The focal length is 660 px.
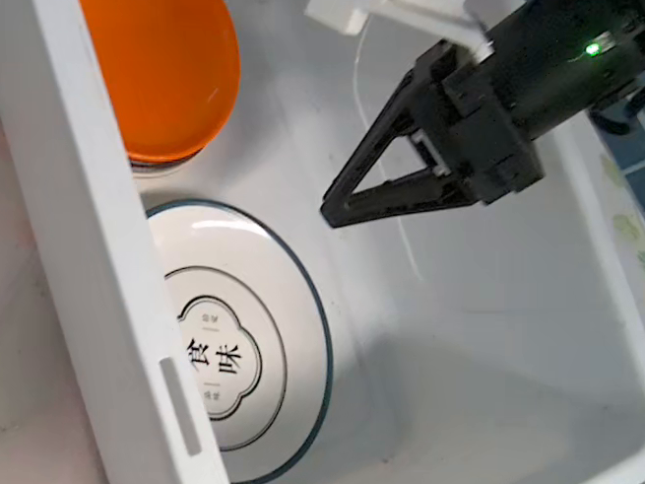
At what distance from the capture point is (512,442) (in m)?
0.481

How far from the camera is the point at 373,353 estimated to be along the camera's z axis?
542mm

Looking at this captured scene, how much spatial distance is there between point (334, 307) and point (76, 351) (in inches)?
8.71

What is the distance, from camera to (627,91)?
38.9cm

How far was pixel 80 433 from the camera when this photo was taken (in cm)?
36.9

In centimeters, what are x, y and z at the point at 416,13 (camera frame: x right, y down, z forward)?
(3.6, -9.8, 38.7)

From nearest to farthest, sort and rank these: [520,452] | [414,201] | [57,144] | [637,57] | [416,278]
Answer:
[57,144]
[637,57]
[414,201]
[520,452]
[416,278]

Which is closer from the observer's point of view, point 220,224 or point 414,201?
point 414,201

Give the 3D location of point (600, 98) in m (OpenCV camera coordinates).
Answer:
(0.112, -0.054, 0.385)

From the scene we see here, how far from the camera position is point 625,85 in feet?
1.266

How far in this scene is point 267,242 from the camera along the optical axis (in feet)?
1.670

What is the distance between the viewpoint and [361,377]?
52.8cm

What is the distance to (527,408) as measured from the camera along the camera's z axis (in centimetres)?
49.5

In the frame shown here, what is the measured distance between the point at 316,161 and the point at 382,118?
0.553 feet

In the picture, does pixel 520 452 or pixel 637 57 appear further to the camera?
pixel 520 452

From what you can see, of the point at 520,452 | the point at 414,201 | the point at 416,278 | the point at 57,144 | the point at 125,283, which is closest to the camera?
the point at 125,283

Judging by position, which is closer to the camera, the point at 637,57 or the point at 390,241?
the point at 637,57

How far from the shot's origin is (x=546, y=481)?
1.379ft

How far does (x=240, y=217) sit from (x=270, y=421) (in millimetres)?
137

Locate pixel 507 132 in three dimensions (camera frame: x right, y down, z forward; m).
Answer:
(0.077, -0.043, 0.379)

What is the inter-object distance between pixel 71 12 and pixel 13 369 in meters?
0.186

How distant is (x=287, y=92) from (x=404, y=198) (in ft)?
0.625
